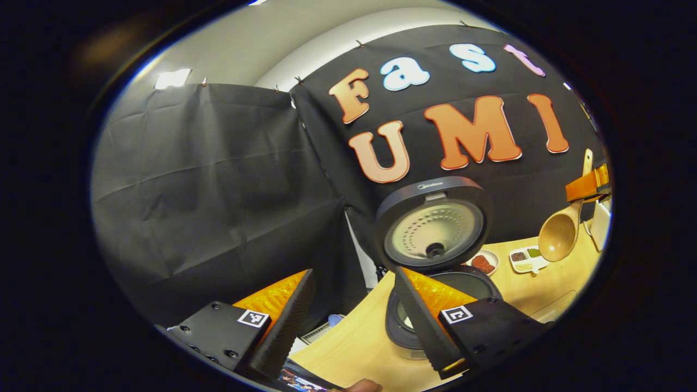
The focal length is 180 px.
Operator: For this photo, is the spot at (401, 241) or the spot at (466, 214) closer to the camera?
Robot: I'd say the spot at (466, 214).
Operator: Tell me the distance from the camera to the rice cooker seen at (468, 283).
Robot: Close to 28 cm.
Operator: Assess if the spot at (281, 166) is at a larger distance from the camera than the spot at (447, 101). Answer yes or no.
Robot: yes
Operator: The spot at (287, 76) — depth?
Robot: Its depth is about 109 cm.
Operator: What depth would a depth sensor at the camera report for the spot at (383, 105)?
Robot: It's about 71 cm away.
Operator: If I'm looking through this camera, how far away is the spot at (232, 222)?
Robot: Depth: 55 cm.
